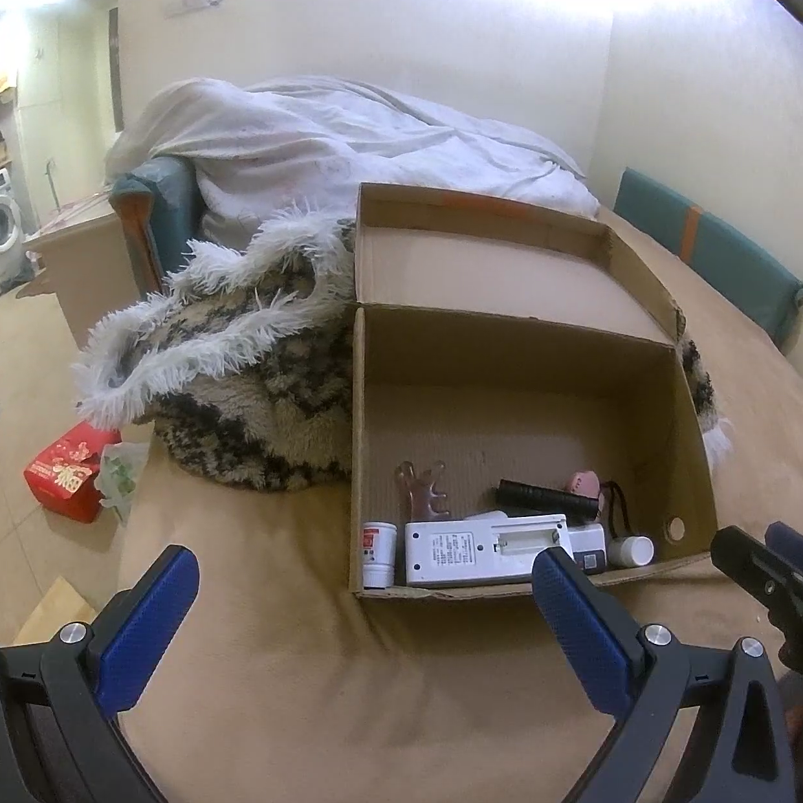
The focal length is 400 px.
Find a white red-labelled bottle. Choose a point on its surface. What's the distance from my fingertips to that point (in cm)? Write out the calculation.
Where the fingertips would meet: at (364, 534), depth ≈ 13.1 cm
White red-labelled bottle: at (378, 552), depth ≈ 26.7 cm
Ahead = object depth − fingertip depth = 26.7 − 13.1 = 13.6 cm
Right of the fingertips ≈ 0.9 cm
Down from the fingertips ≈ 5.0 cm
Straight-line distance = √(ahead² + right² + down²) = √(13.6² + 0.9² + 5.0²) = 14.5 cm
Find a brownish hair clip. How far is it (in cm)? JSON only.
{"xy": [425, 490], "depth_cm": 31.1}
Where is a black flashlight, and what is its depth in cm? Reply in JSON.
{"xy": [548, 497], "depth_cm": 28.5}
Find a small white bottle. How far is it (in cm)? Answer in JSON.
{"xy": [632, 551], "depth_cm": 25.3}
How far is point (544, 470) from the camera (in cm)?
32.2
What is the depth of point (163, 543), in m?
0.28
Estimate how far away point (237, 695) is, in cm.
21.1
